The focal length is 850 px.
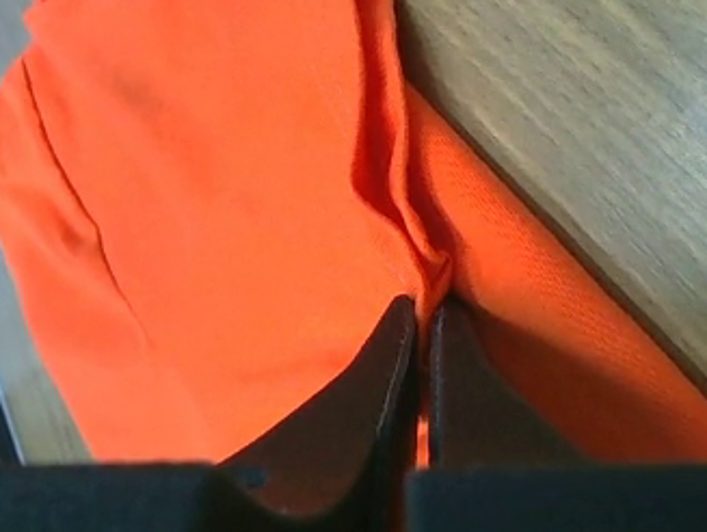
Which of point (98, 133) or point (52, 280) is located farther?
point (52, 280)

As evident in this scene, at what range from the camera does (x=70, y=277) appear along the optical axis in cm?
29.0

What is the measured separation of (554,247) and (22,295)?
246mm

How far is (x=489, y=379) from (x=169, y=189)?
0.465 ft

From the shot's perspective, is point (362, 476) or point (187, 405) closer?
point (362, 476)

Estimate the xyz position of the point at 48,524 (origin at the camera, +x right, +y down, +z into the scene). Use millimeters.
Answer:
(-12, 10, 36)

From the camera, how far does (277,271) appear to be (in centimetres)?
19.1

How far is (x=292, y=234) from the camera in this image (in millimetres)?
184

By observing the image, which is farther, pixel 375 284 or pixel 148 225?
pixel 148 225

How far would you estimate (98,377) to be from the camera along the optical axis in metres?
0.286

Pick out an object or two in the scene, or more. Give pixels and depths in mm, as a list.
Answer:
- shirt [199,111]: 209 mm

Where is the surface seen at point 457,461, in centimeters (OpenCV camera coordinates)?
(1.0, 1.8, 8.0)

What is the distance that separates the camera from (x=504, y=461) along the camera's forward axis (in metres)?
0.079

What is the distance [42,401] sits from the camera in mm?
451

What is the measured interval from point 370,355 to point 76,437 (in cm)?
32.3

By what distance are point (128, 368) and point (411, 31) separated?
156 millimetres

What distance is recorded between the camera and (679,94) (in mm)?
106

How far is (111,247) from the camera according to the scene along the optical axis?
26.2 cm
